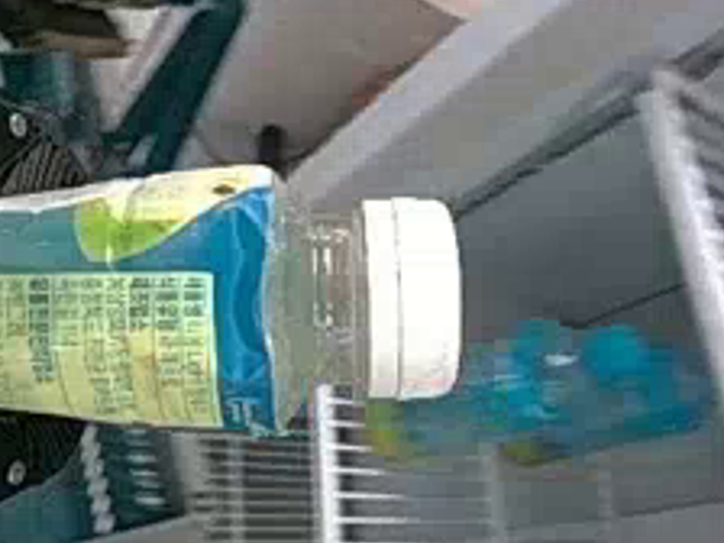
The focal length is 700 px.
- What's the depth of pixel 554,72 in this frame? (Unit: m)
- 0.376 m
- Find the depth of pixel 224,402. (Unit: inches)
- 4.9 in
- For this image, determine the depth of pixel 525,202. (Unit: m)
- 0.493 m
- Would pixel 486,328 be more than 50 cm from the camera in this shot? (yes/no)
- yes
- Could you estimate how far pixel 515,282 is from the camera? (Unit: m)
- 0.619 m
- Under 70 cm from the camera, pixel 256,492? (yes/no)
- no
